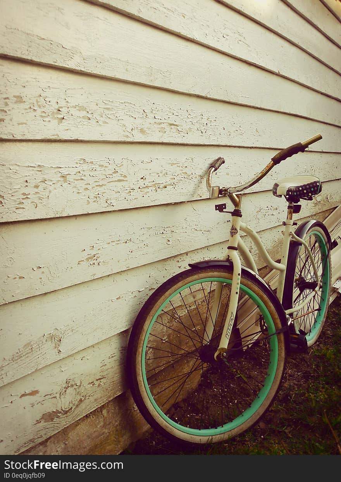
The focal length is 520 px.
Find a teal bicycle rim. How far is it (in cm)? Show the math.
Pixel: (257, 398)
Edge pixels: (203, 435), (242, 285)
Apparent span = √((242 - 203)² + (435 - 285)²) = 155 px
Actual span ≈ 58.2 cm
Distance from the camera = focal length × actual span / apparent span = 520 × 58.2 / 155 = 195.3 cm
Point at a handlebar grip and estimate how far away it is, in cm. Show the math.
Pixel: (288, 152)
Edge pixels: (271, 160), (306, 146)
Apparent span = √((306 - 271)² + (160 - 146)²) = 38 px
Actual span ≈ 13.0 cm
Distance from the camera = focal length × actual span / apparent span = 520 × 13.0 / 38 = 177.9 cm
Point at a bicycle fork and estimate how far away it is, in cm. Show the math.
Pixel: (234, 289)
Edge pixels: (215, 357), (240, 211)
Apparent span = √((240 - 215)² + (357 - 211)²) = 148 px
Actual span ≈ 52.8 cm
Distance from the camera = focal length × actual span / apparent span = 520 × 52.8 / 148 = 185.5 cm
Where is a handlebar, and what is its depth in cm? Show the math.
Pixel: (260, 174)
Edge pixels: (208, 189), (321, 138)
Apparent span = √((321 - 208)² + (189 - 138)²) = 124 px
Actual span ≈ 43.5 cm
Distance from the camera = focal length × actual span / apparent span = 520 × 43.5 / 124 = 182.4 cm
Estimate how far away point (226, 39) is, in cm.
197.3
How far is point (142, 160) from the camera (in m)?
1.74
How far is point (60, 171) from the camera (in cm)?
152.4
